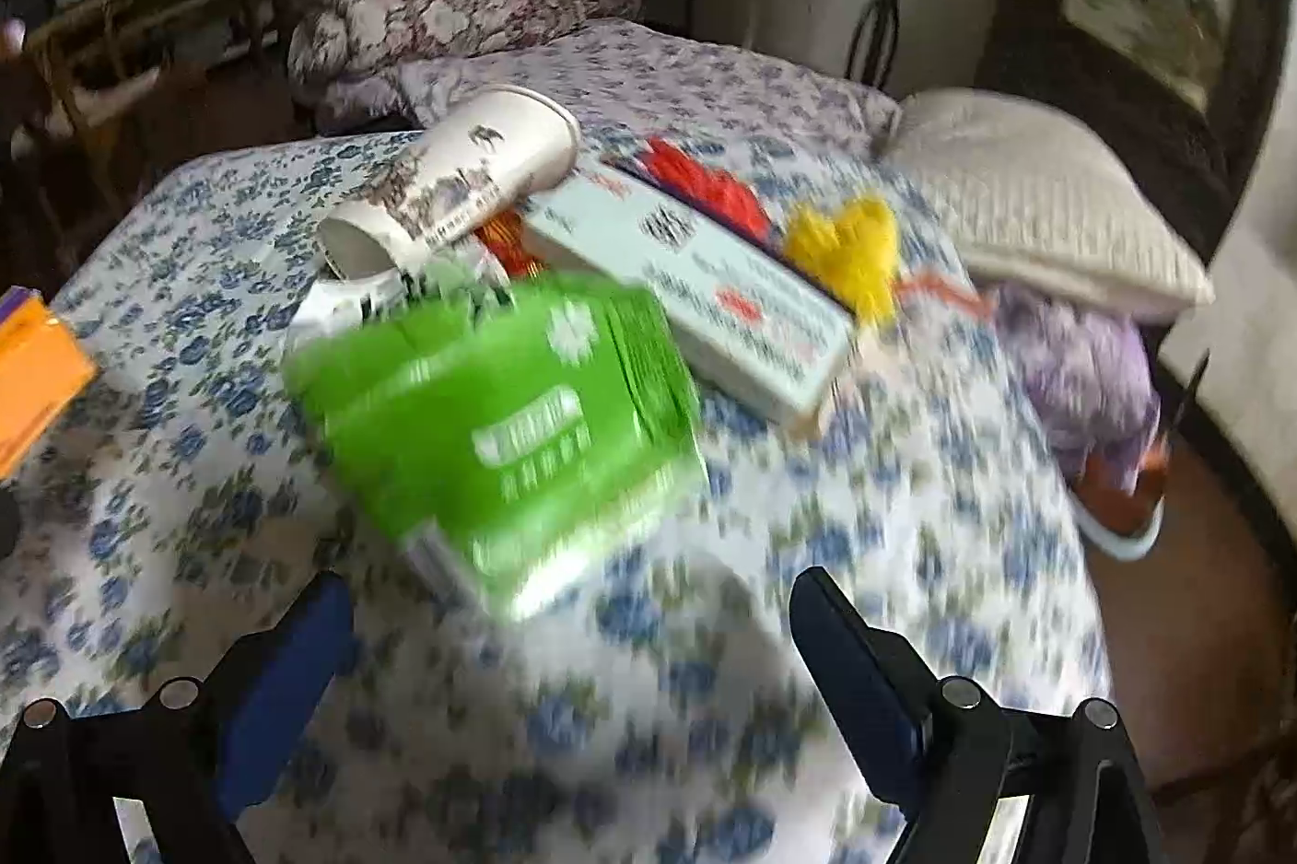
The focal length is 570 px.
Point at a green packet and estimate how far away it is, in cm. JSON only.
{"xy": [515, 419], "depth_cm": 10.7}
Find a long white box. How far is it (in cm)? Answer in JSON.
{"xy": [690, 281], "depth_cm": 16.0}
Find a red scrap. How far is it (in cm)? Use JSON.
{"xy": [708, 187], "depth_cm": 18.0}
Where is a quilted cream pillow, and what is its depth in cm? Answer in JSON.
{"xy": [1040, 205], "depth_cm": 33.3}
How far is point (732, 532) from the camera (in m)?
0.142
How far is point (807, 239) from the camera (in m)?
0.185
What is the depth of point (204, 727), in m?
0.060
